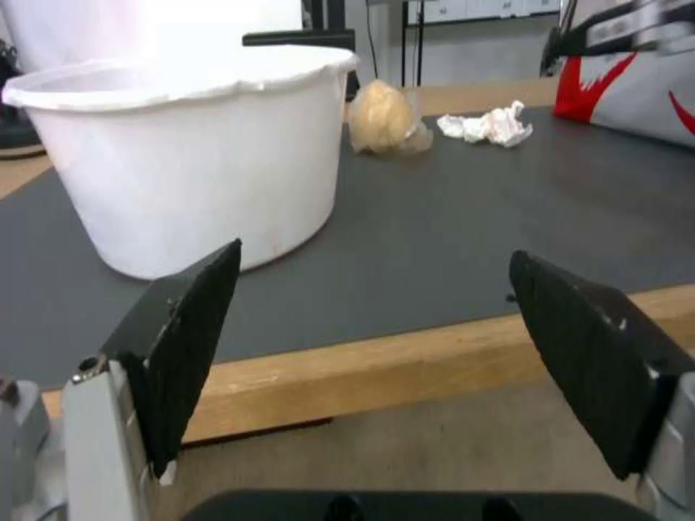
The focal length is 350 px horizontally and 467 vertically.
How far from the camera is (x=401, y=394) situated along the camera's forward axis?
18.3 centimetres

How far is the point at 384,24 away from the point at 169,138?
300.3cm

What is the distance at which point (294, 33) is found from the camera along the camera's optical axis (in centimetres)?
61.7

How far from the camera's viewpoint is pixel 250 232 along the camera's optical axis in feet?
0.710

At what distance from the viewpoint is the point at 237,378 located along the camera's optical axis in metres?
0.170

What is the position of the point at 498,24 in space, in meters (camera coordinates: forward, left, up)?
(3.064, -1.347, 1.556)

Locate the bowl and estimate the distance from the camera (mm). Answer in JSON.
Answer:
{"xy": [188, 151], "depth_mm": 180}

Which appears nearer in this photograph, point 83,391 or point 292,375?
point 83,391

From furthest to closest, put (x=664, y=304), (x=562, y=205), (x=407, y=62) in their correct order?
(x=407, y=62)
(x=562, y=205)
(x=664, y=304)

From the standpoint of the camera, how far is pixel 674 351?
77 mm

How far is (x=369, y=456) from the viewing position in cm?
105.8

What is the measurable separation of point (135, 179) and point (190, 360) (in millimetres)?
129

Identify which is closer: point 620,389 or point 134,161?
point 620,389

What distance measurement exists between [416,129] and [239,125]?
26.7cm

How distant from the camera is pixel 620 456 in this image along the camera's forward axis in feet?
0.269

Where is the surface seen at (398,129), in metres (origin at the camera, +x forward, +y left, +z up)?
(0.397, -0.060, 0.111)

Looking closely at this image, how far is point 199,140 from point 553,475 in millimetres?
1169

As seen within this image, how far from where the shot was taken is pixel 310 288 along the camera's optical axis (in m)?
0.220
